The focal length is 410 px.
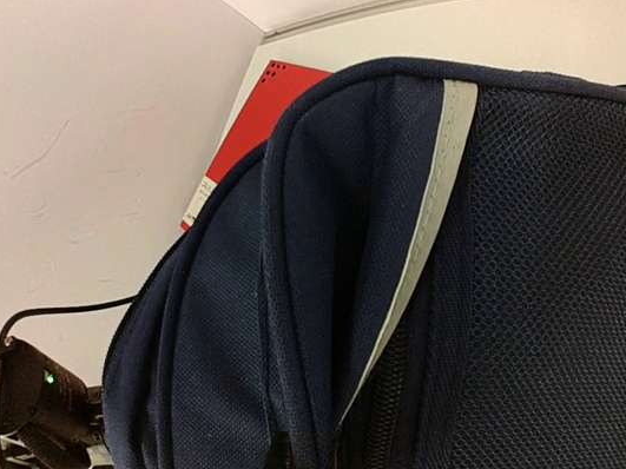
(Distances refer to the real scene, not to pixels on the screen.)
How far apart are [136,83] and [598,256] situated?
0.65 meters

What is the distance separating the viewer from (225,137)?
2.286 ft

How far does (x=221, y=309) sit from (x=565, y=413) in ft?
0.36

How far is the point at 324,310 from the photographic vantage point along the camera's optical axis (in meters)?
0.10

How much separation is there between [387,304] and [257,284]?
0.03m

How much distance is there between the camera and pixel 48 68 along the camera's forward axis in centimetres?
47.0

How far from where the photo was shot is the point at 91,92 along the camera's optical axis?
0.53 meters

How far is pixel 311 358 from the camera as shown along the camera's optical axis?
9.1cm

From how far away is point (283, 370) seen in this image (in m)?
0.09

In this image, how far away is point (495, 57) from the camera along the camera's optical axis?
1.227 feet

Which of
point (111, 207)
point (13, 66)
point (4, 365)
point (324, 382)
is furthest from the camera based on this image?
point (111, 207)

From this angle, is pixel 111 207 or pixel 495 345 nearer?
pixel 495 345

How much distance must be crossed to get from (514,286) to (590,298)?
27 millimetres

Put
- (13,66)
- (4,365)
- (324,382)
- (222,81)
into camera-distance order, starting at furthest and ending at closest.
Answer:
(222,81) → (13,66) → (4,365) → (324,382)

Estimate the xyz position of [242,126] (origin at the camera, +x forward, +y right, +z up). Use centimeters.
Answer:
(61.1, -11.0, 16.8)

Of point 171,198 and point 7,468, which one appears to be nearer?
point 7,468

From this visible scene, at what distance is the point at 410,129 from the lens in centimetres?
10.6

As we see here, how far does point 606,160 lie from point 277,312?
0.373 ft

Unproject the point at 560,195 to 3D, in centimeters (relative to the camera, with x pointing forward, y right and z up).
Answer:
(11.1, 7.7, 1.3)

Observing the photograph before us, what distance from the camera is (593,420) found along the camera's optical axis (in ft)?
0.32

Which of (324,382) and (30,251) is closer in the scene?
(324,382)

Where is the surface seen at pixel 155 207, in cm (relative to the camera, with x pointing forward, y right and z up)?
(63.5, -26.0, 4.4)

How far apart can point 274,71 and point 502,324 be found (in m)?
0.58
